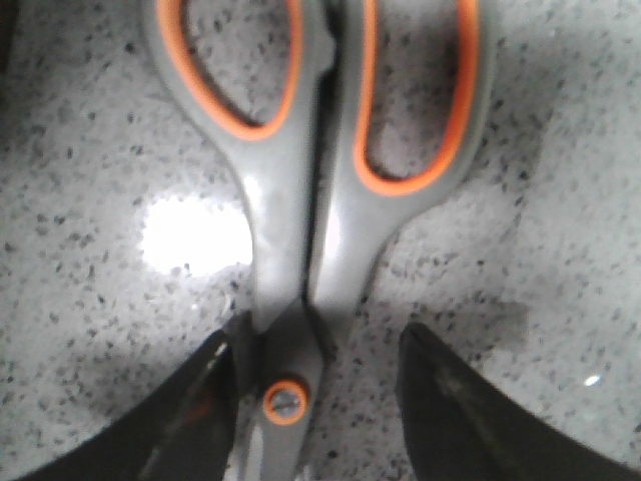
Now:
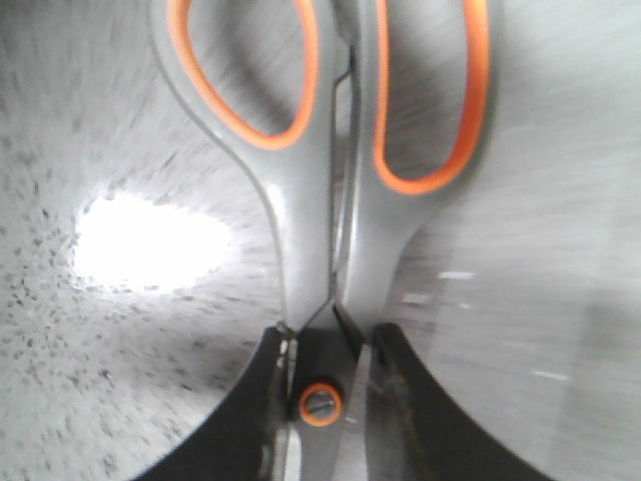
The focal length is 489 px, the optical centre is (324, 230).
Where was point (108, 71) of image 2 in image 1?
[175, 133]
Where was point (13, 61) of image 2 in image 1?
[66, 123]
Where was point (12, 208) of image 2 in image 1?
[65, 292]
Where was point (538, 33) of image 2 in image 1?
out of view
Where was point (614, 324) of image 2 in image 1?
out of view
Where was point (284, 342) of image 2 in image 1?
on the gripper
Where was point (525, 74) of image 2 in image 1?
out of view
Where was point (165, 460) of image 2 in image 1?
on the gripper
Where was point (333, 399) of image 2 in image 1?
moved
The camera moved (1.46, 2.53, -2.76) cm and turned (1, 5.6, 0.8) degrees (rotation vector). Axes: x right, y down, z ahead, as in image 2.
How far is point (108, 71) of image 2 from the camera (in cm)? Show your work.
Same point in image 1: (175, 133)
Lens distortion: small
Corrected for the turn = (175, 133) rotated by (-1, -5.6, -0.8) degrees = (120, 141)
Parallax in y = 141 - 71 = 70 px
Pixels from centre = 141 - 230 = -89 px
Depth = (focal length * move down - pixels from centre * move ahead) / parallax = (489 * 2.53 - (-89) * (-2.76)) / 70 = (1237.17 - 245.64) / 70 = 991.53 / 70 = 14.2 cm
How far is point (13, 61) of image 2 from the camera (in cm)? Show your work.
Same point in image 1: (66, 123)
Lens distortion: small
Corrected for the turn = (66, 123) rotated by (-1, -5.6, -0.8) degrees = (1, 130)
Parallax in y = 130 - 61 = 69 px
Pixels from centre = 130 - 230 = -100 px
Depth = (focal length * move down - pixels from centre * move ahead) / parallax = (489 * 2.53 - (-100) * (-2.76)) / 69 = (1237.17 - 276) / 69 = 961.17 / 69 = 13.9 cm
